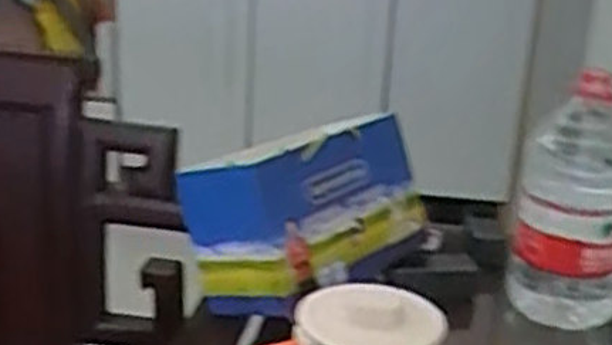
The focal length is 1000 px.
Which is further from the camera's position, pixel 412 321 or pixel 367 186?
pixel 367 186

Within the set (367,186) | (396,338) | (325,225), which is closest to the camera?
(396,338)

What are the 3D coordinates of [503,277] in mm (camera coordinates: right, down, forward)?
(291, 155, 1451)

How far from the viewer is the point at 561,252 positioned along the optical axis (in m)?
1.325

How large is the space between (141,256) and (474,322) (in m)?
0.496

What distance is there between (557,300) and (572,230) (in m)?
0.115

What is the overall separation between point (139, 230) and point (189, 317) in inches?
5.55

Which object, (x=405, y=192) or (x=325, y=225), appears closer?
(x=325, y=225)

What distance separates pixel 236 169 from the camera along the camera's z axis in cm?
122.3

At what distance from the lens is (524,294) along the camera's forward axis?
1.382 meters

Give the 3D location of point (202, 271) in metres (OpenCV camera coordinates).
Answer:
(-0.139, 0.134, 1.338)

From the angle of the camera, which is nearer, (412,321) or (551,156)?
(412,321)

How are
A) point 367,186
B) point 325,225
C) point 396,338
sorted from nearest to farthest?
1. point 396,338
2. point 325,225
3. point 367,186

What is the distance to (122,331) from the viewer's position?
4.807ft

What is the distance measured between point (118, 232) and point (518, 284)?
1.858ft

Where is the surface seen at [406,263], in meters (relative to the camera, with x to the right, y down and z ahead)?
(0.142, 0.128, 1.393)

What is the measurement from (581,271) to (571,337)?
0.099 meters

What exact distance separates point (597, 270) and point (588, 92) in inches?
9.43

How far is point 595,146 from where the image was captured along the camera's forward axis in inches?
50.05

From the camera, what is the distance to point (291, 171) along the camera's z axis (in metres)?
1.287

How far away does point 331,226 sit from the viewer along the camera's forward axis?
1288 mm

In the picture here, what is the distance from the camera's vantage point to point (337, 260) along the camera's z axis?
1.310m

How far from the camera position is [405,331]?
89.6 centimetres
